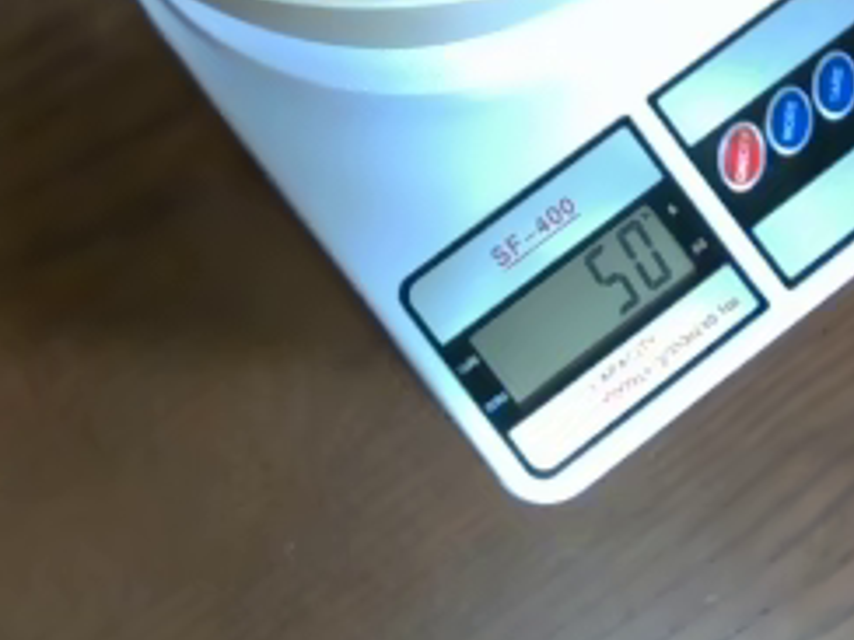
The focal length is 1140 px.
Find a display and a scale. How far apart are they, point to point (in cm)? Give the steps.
Display: pixel (628, 267), depth ≈ 25.9 cm
Scale: pixel (621, 176), depth ≈ 26.0 cm
Offset across the image ≈ 2.1 cm
Depth offset = 26.0 - 25.9 = 0.1 cm
Straight-line distance = sqrt(offset across the image^2 + depth offset^2) = sqrt(2.1^2 + 0.1^2) = 2.1 cm
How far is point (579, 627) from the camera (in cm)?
26.2
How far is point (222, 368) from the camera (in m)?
0.27
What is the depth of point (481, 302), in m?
0.26
